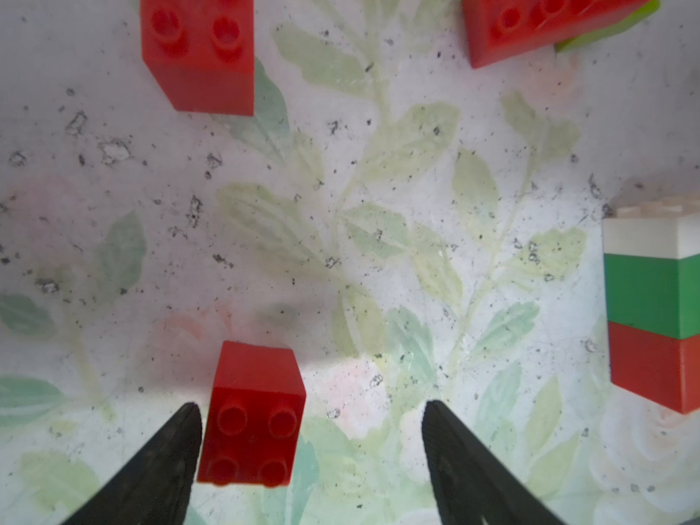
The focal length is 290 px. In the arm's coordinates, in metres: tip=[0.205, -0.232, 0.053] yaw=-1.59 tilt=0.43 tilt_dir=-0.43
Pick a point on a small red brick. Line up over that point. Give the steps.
Small red brick: pixel (253, 418)
Going straight down, the gripper lands at: (298, 360)
Gap right in the picture: about -0.020 m
Gap up in the picture: about 0.002 m
Picture right, in the arm's axes = (cos(yaw), sin(yaw)) = (cos(-1.59), sin(-1.59)) = (-0.019, -1.000)
Picture up, in the arm's axes = (-sin(yaw), cos(yaw)) = (1.000, -0.019)
Move = gap right * picture right + gap up * picture up = -0.020 * (-0.019, -1.000) + 0.002 * (1.000, -0.019) = (0.002, 0.020) m
New position = tip + move = (0.205, -0.232) + (0.002, 0.020) = (0.207, -0.212) m
Length of the move = sqrt(0.002^2 + 0.020^2) = 0.02010 m
Lined up already (within 0.02 m)? 0.02010 >= 0.02, so no
